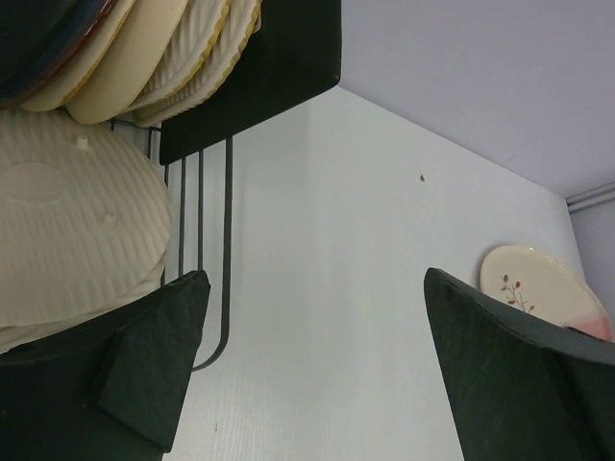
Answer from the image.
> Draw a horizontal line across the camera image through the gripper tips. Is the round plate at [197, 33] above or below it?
above
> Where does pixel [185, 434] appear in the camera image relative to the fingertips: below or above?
below
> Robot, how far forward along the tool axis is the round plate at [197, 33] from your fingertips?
0.148 meters
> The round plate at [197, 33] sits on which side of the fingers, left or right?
left
